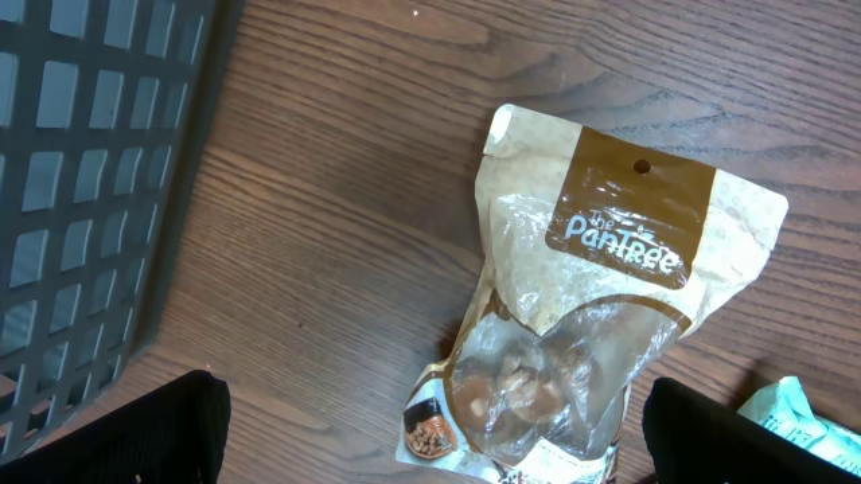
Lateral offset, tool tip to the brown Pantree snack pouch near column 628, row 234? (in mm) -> 96mm to the right.
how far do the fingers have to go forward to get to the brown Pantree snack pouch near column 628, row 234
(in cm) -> 12.2cm.
